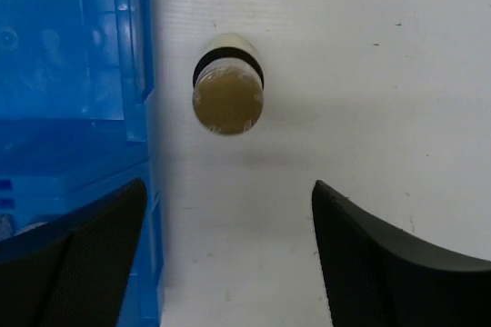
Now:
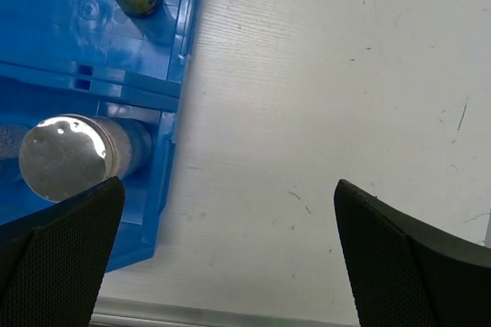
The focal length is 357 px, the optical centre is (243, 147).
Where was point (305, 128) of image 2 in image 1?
[320, 143]
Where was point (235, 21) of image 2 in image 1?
[206, 17]
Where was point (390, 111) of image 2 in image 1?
[430, 105]
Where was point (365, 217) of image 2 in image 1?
on the gripper
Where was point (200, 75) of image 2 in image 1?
[174, 99]
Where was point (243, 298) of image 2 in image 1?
[268, 324]
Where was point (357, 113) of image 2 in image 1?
[386, 115]
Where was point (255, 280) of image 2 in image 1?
[278, 307]
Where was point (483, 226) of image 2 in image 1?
out of view
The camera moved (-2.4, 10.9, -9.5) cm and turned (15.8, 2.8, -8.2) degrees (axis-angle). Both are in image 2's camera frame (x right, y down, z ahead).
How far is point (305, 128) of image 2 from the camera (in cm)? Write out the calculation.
In image 1: (320, 143)
Lens distortion: small
With the camera's turn undone = (320, 143) rotated by (-15.8, -2.8, 8.2) degrees = (297, 253)
Parallax in y = 253 - 128 = 125 px
Pixels from centre = 253 - 147 = 106 px
Depth = (focal length * move down - pixels from centre * move ahead) / parallax = (357 * 10.9 - 106 * (-9.5)) / 125 = (3891.3 - (-1007)) / 125 = 4898.3 / 125 = 39.2 cm
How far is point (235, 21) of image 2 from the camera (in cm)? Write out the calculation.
In image 1: (206, 17)
Lens distortion: small
With the camera's turn undone = (206, 17) rotated by (-15.8, -2.8, 8.2) degrees = (202, 115)
Parallax in y = 115 - 21 = 94 px
Pixels from centre = 115 - 147 = -32 px
Depth = (focal length * move down - pixels from centre * move ahead) / parallax = (357 * 10.9 - (-32) * (-9.5)) / 94 = (3891.3 - 304) / 94 = 3587.3 / 94 = 38.2 cm
